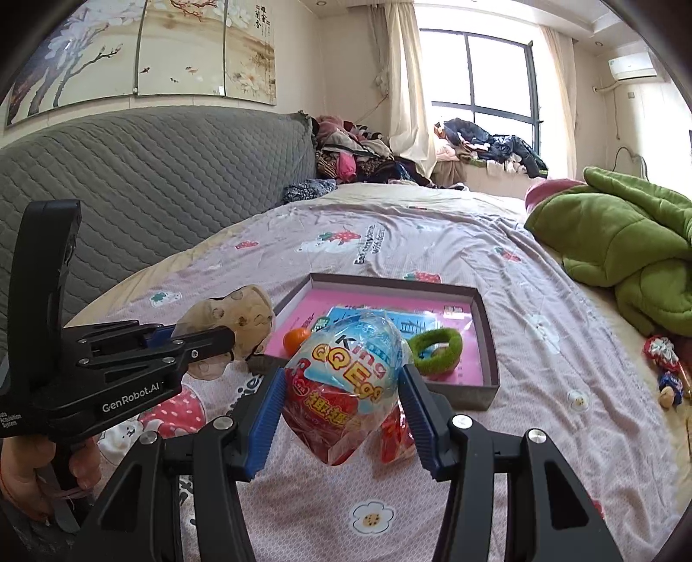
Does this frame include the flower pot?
No
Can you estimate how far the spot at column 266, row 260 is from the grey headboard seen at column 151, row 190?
0.514 m
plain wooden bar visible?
No
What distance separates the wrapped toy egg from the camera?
0.105 m
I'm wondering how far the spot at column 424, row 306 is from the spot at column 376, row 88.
2.760 m
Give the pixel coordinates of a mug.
No mug in view
